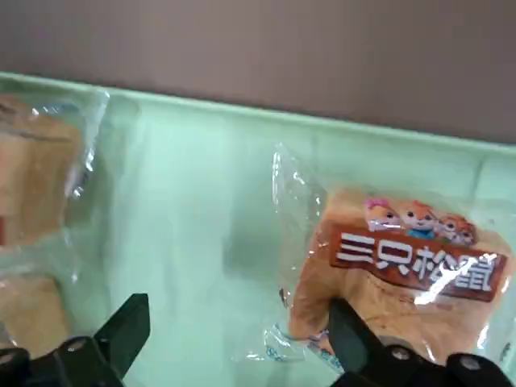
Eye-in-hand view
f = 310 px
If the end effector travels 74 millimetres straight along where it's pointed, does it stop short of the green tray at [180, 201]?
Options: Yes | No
No
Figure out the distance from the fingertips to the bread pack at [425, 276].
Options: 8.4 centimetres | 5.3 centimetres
8.4 centimetres
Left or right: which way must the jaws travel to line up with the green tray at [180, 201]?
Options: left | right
left
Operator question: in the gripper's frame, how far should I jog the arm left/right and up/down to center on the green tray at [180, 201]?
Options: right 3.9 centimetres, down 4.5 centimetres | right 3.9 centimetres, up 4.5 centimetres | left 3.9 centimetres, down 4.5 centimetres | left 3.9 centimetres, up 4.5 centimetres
left 3.9 centimetres, up 4.5 centimetres
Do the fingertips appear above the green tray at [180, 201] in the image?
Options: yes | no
no
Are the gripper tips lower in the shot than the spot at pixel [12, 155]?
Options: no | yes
yes
